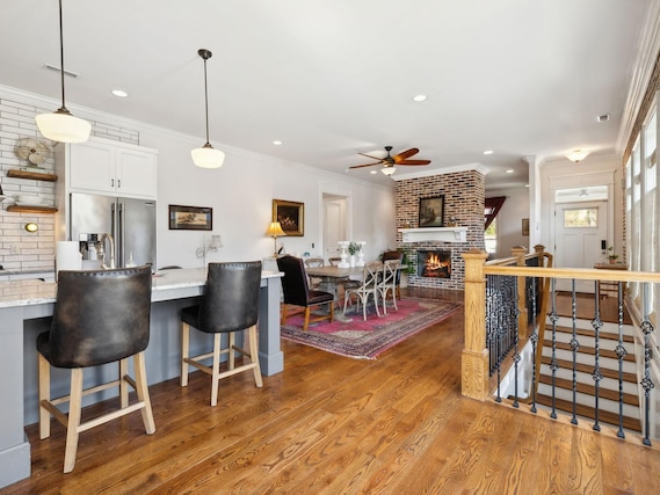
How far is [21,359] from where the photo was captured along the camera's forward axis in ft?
5.23

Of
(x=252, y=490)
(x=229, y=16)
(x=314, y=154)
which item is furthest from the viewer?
(x=314, y=154)

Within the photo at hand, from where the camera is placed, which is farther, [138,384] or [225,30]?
[225,30]

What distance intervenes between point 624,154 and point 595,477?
5911mm

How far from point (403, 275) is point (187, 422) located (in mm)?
6869

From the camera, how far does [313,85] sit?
3418 millimetres

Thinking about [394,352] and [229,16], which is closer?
[229,16]

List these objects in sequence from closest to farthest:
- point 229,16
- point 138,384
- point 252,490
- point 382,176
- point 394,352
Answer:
point 252,490, point 138,384, point 229,16, point 394,352, point 382,176

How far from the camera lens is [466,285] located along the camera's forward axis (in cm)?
250

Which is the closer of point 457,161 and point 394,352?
point 394,352

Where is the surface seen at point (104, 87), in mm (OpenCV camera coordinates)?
(-2343, -1665, 3412)

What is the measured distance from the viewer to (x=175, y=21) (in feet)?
7.90

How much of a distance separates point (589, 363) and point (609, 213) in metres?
3.62

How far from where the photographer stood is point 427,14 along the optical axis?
237cm

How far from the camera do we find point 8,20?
7.81 feet

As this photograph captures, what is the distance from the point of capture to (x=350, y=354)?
3310mm

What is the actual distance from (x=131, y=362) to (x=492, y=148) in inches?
238

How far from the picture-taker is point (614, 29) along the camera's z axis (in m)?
2.61

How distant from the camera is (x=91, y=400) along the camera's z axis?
2252mm

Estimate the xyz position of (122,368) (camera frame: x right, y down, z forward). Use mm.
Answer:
(-1344, 779, 2123)

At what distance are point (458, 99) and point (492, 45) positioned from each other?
102 centimetres

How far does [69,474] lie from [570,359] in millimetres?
5115

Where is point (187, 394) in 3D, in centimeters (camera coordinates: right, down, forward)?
(-106, 109, 244)
